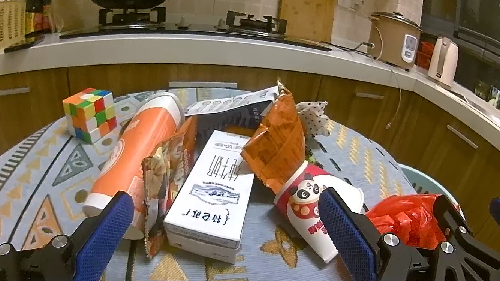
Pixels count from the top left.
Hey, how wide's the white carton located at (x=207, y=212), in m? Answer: 0.052 m
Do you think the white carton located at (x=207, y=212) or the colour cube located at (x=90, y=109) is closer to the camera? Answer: The white carton
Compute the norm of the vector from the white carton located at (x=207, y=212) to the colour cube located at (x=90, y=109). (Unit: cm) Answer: 20.6 cm
